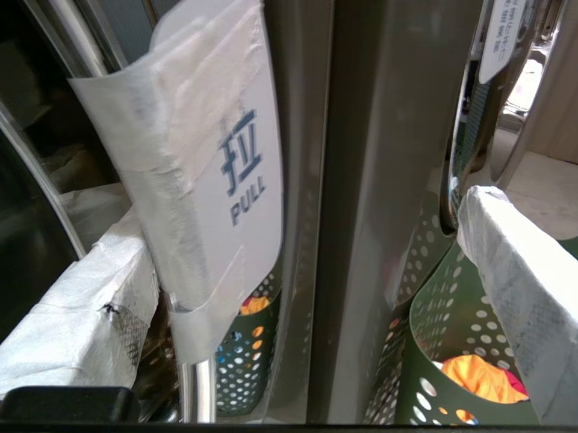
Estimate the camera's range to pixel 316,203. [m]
0.253 metres
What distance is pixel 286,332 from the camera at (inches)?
12.8 inches
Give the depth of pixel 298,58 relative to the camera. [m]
0.197 metres
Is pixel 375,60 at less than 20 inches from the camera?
Yes
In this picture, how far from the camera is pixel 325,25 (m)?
0.192 metres
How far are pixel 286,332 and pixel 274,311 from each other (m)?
0.031 metres
